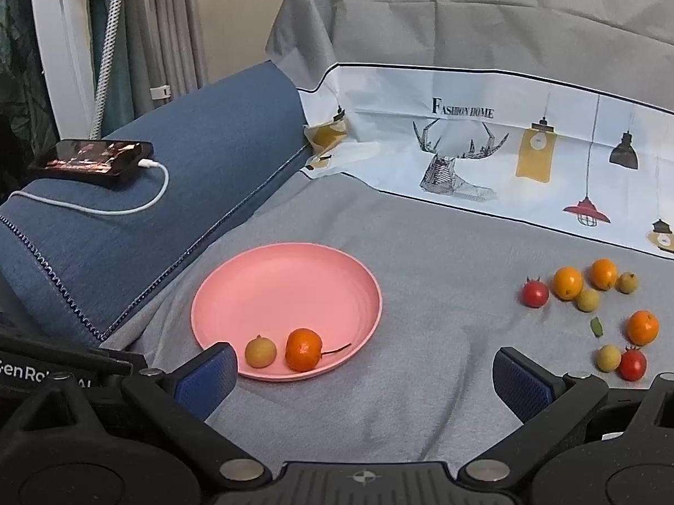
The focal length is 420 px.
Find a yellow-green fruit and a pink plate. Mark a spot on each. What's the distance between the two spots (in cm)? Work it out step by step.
Yellow-green fruit: at (588, 301), depth ≈ 43.1 cm
Pink plate: at (268, 291), depth ≈ 45.7 cm
Offset across the image ≈ 36.4 cm
Depth offset = 45.7 − 43.1 = 2.6 cm
Total distance = √(offset across the image² + depth offset²) = √(36.4² + 2.6²) = 36.5 cm
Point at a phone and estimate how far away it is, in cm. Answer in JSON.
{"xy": [82, 160], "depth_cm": 37.8}
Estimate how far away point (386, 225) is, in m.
0.577
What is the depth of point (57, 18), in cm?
76.1
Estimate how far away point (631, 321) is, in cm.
39.7
